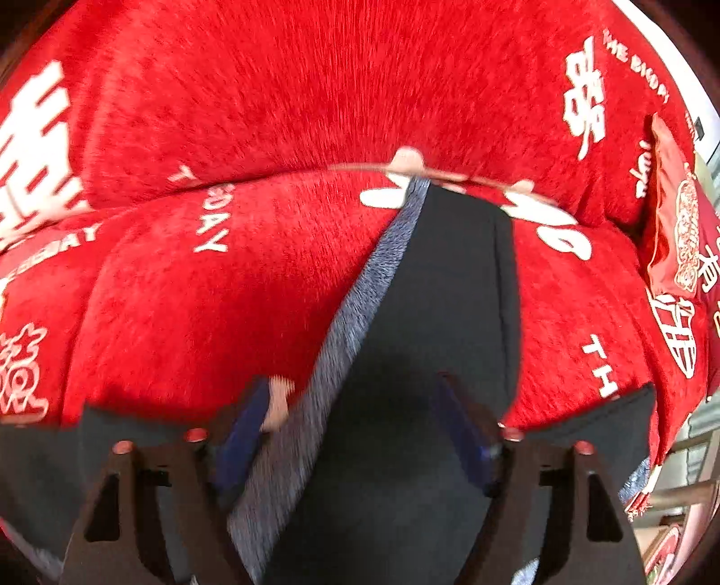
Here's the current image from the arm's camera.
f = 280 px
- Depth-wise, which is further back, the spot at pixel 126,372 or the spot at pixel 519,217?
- The spot at pixel 519,217
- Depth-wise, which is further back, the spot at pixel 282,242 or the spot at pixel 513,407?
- The spot at pixel 282,242
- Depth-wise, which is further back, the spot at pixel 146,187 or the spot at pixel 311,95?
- The spot at pixel 146,187
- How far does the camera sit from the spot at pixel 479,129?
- About 25.2 centimetres
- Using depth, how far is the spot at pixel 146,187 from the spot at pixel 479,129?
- About 41.6 centimetres
